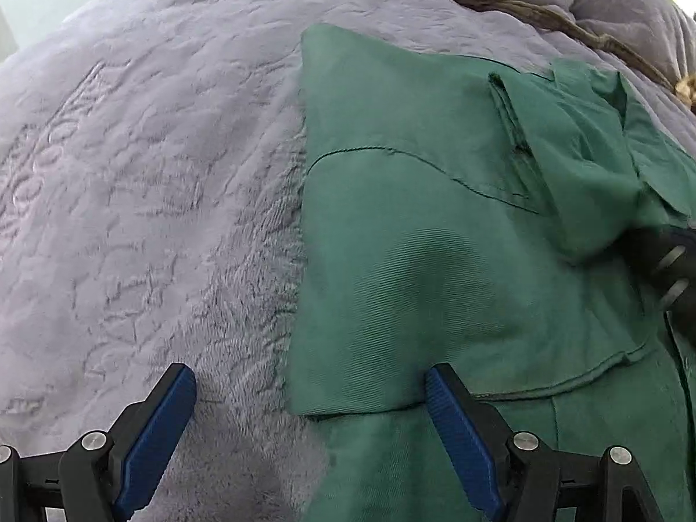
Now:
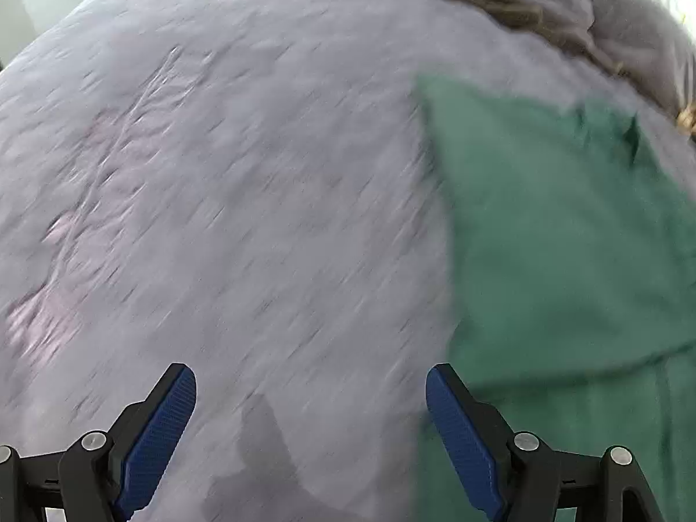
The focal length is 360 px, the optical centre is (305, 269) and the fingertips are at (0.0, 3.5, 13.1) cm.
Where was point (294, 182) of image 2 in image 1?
[164, 169]
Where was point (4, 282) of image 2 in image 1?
out of view
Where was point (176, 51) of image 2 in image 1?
[101, 63]
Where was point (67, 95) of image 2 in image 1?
[2, 114]
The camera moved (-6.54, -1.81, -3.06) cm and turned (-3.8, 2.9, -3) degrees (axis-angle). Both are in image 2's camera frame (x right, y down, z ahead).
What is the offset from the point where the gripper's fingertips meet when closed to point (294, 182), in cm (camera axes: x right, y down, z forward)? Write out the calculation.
In image 1: (164, 169)
Lens distortion: significant, but it mostly cancels in the depth
Corrected for the turn = (164, 169) rotated by (3.8, -2.9, 3) degrees = (146, 132)
Disparity in x = 146 - 294 = -148 px
Pixels from centre = 146 - 305 = -159 px
Depth = (focal length * move right - pixels from centre * move ahead) / disparity = (360 * (-6.54) - (-159) * (-3.06)) / (-148) = (-2354.4 - 486.54) / (-148) = -2840.94 / (-148) = 19.2 cm
Right of the camera = (x - centre x) * depth / focal length = (294 - 305) * 19.2 / 360 = -0.6 cm
Down from the camera = (y - centre y) * depth / focal length = (182 - 269) * 19.2 / 360 = -4.6 cm
From the fingertips = (right, down, depth) - fingertips = (-0.6, -4.6, 19.2) - (0.0, 3.5, 13.1) = (-0.6, -8.1, 6.1) cm
Between the fingers? no
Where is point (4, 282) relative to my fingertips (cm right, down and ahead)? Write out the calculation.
In image 1: out of view, so can't triangulate
Depth: about 14.3 cm
Right of the camera: about -16.2 cm
Down from the camera: about 0.7 cm
From the fingertips = (right, down, depth) - fingertips = (-16.2, 0.7, 14.3) - (0.0, 3.5, 13.1) = (-16.2, -2.8, 1.2) cm
Between the fingers? no
